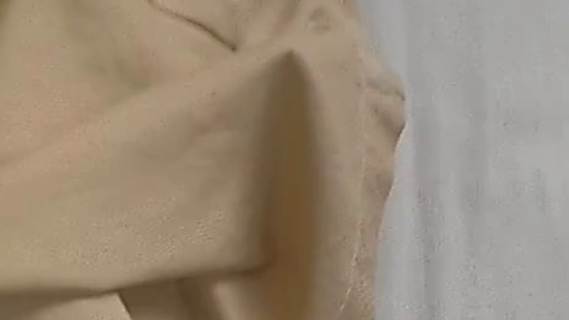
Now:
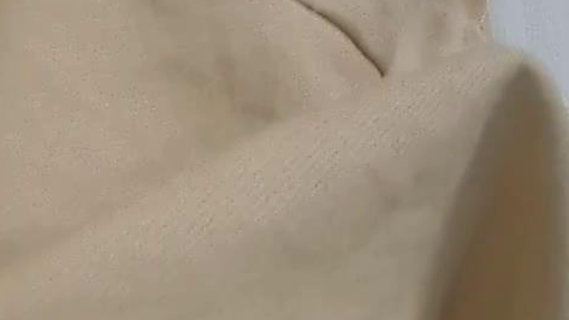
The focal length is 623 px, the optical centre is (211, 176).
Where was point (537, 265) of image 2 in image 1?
[307, 160]
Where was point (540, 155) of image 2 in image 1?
[303, 97]
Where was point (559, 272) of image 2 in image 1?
[321, 164]
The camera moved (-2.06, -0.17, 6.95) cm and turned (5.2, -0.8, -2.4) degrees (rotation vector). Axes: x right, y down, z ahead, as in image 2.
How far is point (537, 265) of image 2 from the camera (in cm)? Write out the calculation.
Match in image 1: (307, 160)
Lens distortion: too large to triangulate
Estimated depth ≈ 8.2 cm
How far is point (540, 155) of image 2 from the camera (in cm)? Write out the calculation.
Match in image 1: (303, 97)
Lens distortion: too large to triangulate
Estimated depth ≈ 8.0 cm
